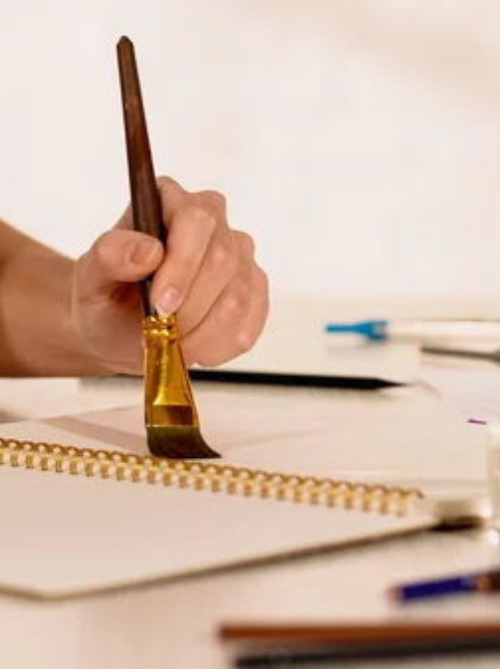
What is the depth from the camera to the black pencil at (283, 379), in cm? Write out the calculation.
Edges: (189, 375), (405, 385)
True size across the view: about 12.5 cm
Size in the image = sqrt((405 - 189)^2 + (385 - 375)^2) = 216 px
Focal length: about 3150 px
Distance = focal length * true size / size in the image = 3150 * 12.5 / 216 = 182.3 cm
